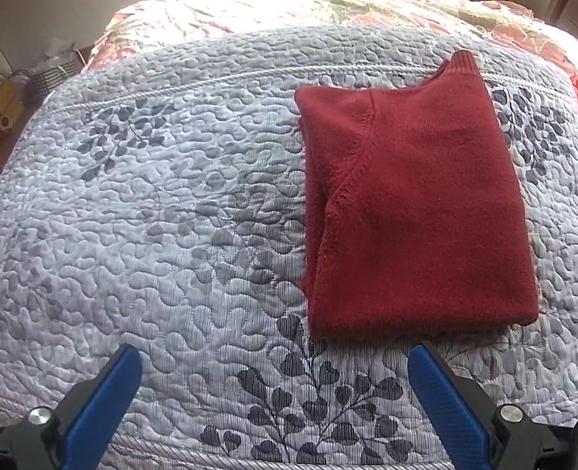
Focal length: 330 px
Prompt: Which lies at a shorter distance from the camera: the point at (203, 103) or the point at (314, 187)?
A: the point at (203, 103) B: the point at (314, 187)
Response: B

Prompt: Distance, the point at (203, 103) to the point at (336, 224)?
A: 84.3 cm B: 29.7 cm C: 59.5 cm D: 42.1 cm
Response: B

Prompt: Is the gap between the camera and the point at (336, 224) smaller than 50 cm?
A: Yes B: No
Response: A

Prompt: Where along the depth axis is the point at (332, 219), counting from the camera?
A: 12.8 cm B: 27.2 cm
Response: B

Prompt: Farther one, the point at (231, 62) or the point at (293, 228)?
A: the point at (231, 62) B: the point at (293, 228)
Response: A

